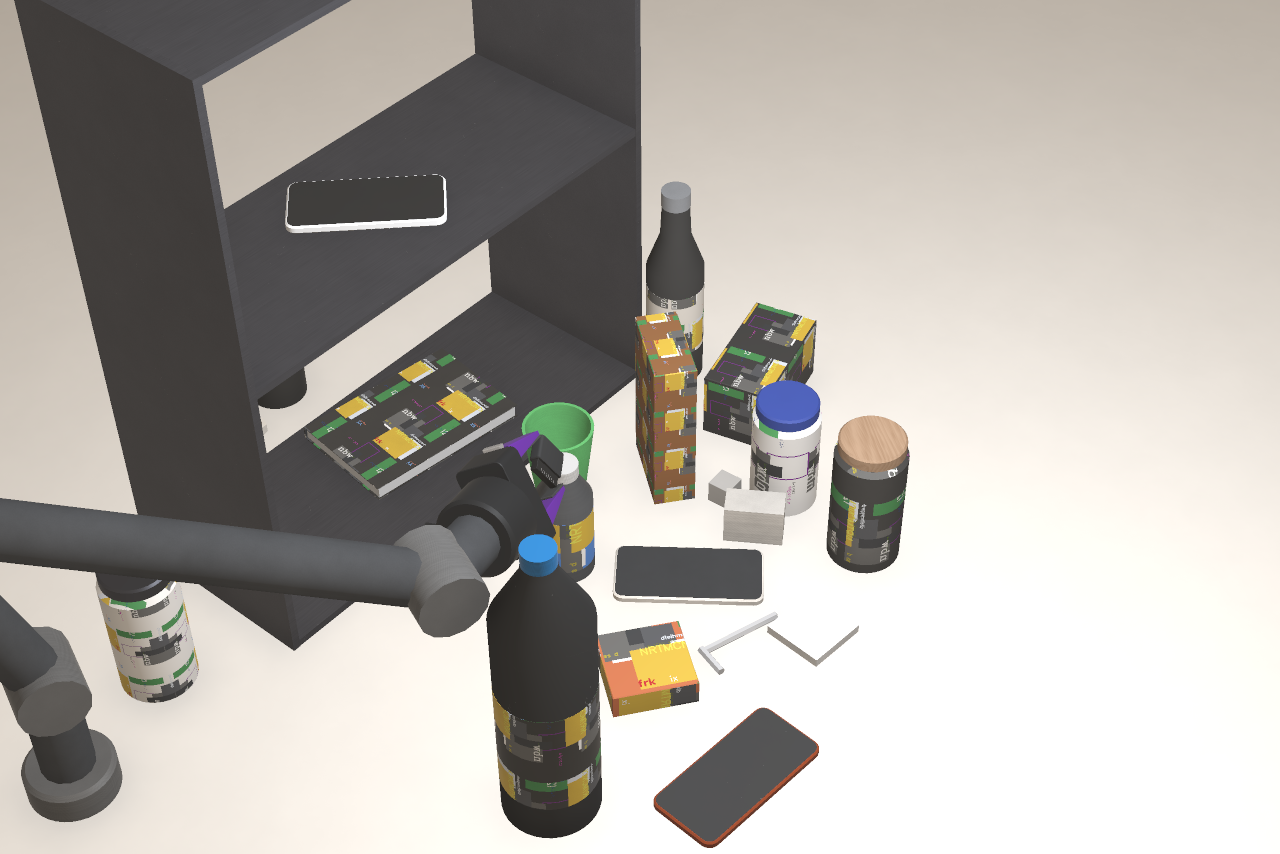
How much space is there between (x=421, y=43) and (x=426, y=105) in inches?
27.20

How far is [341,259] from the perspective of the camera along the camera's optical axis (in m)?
1.85

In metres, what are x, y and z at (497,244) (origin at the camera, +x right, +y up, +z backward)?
(-0.154, 0.197, -2.244)

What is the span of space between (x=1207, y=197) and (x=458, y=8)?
3.277ft

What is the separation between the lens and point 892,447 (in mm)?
1905

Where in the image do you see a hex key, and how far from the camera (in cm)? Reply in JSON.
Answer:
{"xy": [731, 638], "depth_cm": 192.8}

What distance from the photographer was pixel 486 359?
2.22 m

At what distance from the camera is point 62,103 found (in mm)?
1649

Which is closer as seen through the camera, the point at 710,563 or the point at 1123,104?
the point at 710,563

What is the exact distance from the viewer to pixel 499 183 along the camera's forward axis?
1.93m

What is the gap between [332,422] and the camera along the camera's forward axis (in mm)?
2122

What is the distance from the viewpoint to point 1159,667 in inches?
75.10

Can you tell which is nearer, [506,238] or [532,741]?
[532,741]

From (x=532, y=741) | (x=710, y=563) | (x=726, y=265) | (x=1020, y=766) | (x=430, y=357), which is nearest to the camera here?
(x=532, y=741)

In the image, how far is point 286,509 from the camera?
6.731ft

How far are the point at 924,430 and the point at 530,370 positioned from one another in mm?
419

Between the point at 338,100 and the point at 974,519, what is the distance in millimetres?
1020

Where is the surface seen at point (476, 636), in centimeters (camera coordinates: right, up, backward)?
(-15.3, -19.6, -193.9)
